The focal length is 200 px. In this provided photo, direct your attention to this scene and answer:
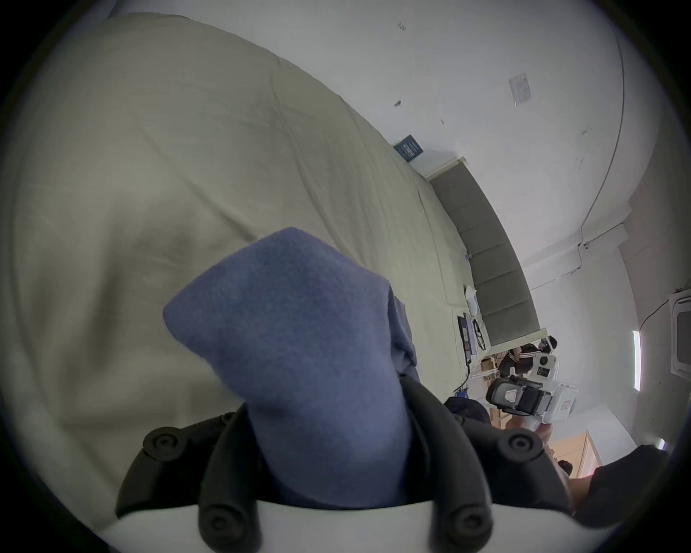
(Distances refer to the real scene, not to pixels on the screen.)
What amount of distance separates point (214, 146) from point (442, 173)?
1.419 meters

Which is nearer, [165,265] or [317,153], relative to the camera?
[165,265]

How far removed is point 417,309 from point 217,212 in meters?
0.347

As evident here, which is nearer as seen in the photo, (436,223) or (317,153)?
(317,153)

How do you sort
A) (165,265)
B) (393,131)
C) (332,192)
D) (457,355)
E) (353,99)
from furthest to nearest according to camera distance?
1. (393,131)
2. (353,99)
3. (457,355)
4. (332,192)
5. (165,265)

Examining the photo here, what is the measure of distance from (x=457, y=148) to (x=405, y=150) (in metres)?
0.394

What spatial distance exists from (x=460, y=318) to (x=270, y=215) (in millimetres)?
656

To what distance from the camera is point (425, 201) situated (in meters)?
0.823

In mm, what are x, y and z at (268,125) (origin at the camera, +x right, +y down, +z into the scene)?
(-112, -220, 228)

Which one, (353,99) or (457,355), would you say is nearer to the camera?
(457,355)

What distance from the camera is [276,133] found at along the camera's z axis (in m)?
0.235

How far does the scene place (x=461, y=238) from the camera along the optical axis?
1036mm

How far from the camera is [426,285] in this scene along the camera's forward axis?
451mm

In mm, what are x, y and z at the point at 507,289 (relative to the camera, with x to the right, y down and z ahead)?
(813, 61, 817)

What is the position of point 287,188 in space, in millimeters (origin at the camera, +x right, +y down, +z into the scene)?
(-67, -102, 216)

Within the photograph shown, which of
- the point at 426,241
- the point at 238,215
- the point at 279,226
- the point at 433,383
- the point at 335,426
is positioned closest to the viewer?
the point at 335,426

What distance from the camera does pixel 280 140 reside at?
23.6 centimetres

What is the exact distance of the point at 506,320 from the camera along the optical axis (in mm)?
794

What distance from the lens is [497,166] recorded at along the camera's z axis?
1177mm

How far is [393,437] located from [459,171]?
58.14 inches

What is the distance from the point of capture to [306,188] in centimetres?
24.1

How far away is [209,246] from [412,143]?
1.323 meters

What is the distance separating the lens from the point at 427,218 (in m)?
0.712
